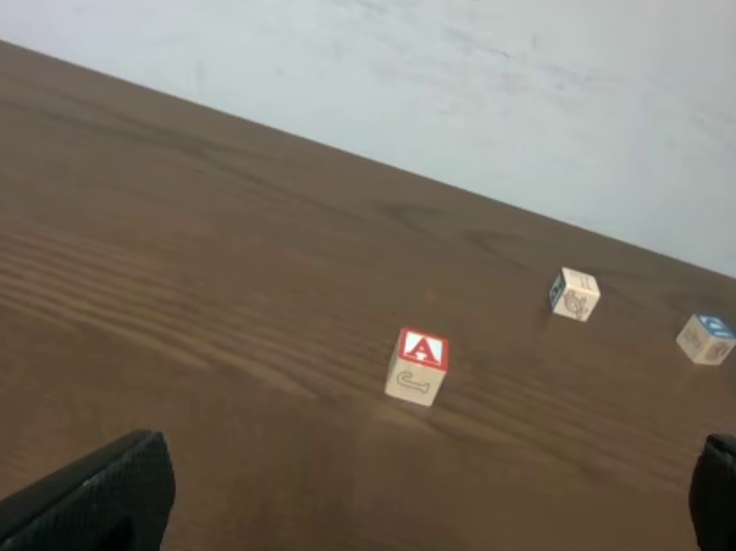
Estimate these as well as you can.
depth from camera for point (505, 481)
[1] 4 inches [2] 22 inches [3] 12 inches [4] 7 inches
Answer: 3
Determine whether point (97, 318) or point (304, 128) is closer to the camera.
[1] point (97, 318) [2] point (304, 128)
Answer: 1
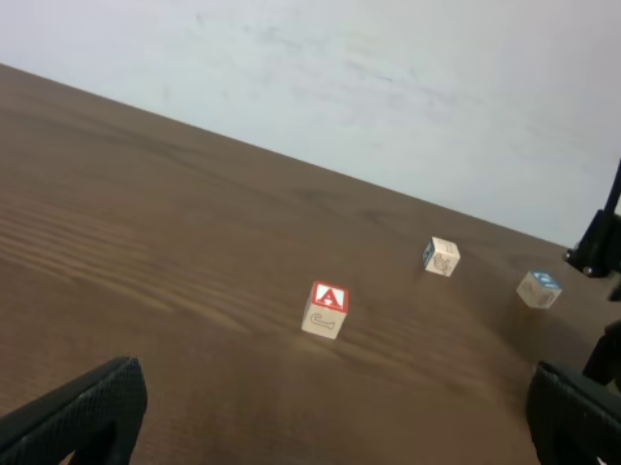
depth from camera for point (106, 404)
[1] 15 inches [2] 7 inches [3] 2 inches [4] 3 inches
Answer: 4
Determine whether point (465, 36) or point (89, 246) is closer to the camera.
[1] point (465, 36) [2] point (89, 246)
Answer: 2
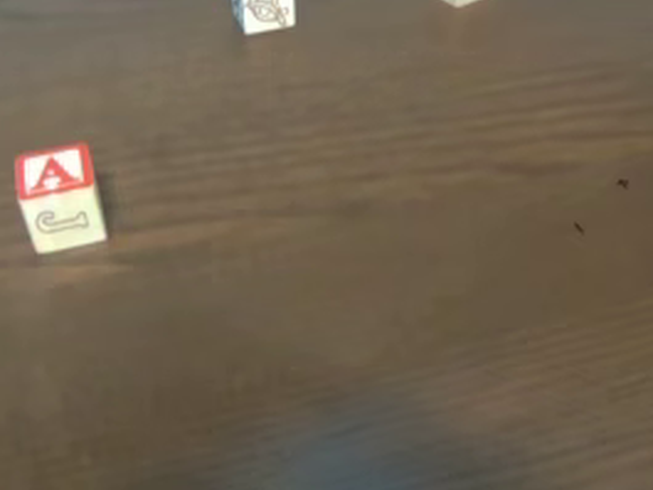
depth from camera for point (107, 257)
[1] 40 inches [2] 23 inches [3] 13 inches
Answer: 3
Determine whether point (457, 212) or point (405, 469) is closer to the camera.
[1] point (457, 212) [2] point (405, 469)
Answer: 2
